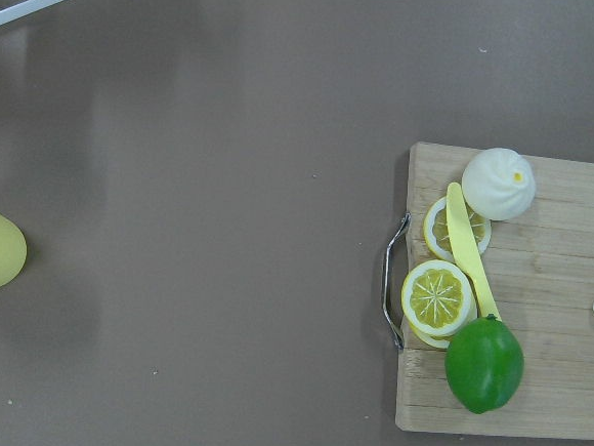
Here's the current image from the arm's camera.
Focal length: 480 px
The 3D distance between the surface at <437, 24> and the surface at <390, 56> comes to 0.057 meters.
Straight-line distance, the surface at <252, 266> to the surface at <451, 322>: 0.164 meters.
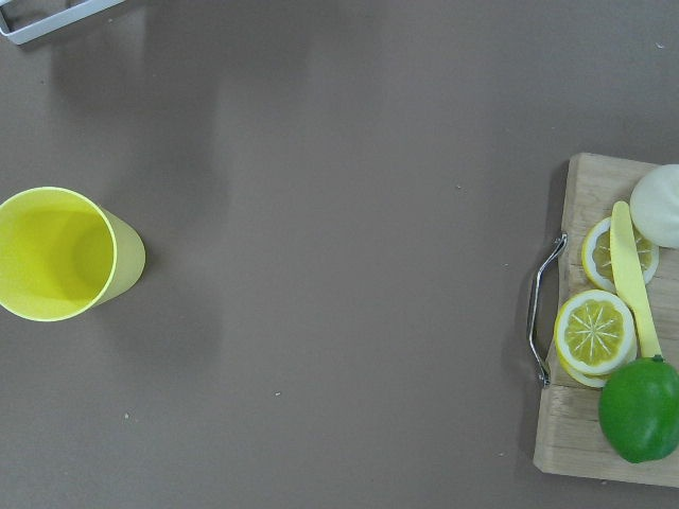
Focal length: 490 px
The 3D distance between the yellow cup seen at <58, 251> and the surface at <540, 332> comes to 0.350 meters.
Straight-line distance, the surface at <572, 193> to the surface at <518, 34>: 0.130 meters.
